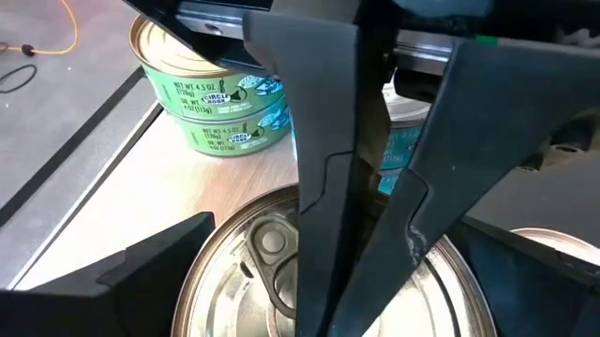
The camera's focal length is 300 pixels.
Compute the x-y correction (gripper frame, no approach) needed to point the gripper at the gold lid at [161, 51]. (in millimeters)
The in-plane displacement from the gripper axis to the gold lid at [161, 51] amounts to 78 millimeters left and 60 millimeters up.
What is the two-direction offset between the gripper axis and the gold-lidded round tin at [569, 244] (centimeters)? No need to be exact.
The in-plane displacement from the gripper axis to the gold-lidded round tin at [569, 244] amounts to 13 centimeters right and 3 centimeters down.
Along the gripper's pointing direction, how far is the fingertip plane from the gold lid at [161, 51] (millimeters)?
Still 59 millimeters.
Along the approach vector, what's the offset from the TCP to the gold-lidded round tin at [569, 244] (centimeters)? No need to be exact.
The gold-lidded round tin at [569, 244] is 4 centimeters ahead.
